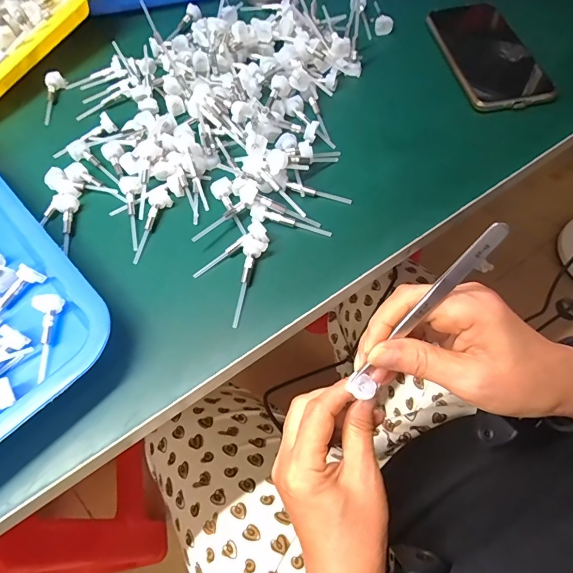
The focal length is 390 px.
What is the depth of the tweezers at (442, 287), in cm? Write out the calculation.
Edges: (506, 224), (393, 339)
Physical size across the line of sight ≈ 9.4 cm
Size in the image = sqrt((506 - 393)^2 + (339 - 224)^2) = 161 px
Depth = focal length * physical size / size in the image = 390 * 9.4 / 161 = 22.8 cm
